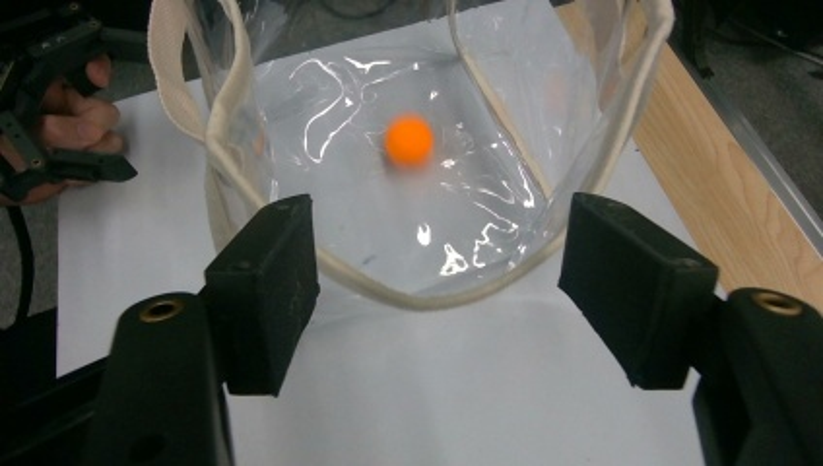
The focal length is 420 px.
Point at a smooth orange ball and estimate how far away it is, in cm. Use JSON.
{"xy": [410, 136], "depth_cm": 35.1}
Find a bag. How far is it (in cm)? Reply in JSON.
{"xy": [435, 230], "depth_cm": 34.0}
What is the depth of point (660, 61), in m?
0.41
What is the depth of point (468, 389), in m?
0.30
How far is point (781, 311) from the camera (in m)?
0.07
